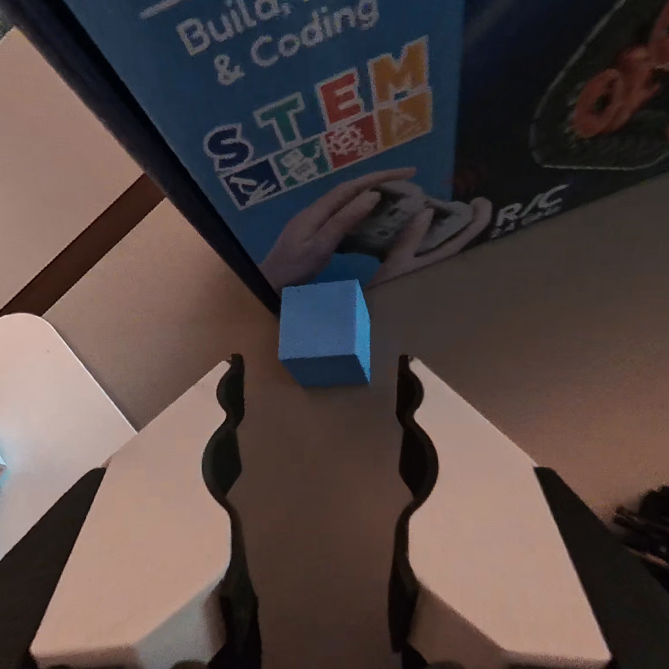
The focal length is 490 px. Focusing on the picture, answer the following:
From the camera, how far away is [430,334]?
17.0 centimetres

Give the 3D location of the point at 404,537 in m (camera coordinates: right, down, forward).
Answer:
(0.012, 0.034, 0.075)

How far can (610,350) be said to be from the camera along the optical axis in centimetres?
15.4

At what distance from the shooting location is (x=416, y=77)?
4.19 inches

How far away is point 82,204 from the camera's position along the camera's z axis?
0.235 meters

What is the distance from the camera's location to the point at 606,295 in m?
0.162

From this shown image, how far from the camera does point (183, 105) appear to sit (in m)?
0.096

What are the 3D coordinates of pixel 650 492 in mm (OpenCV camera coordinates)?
(87, 45, 130)

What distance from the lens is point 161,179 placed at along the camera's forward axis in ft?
0.360

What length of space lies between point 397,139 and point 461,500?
0.082 meters

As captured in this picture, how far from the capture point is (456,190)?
14.4cm

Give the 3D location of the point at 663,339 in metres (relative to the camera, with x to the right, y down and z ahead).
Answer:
(0.100, 0.003, 0.152)

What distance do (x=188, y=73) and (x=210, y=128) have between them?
0.037ft

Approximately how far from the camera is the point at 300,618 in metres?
0.137
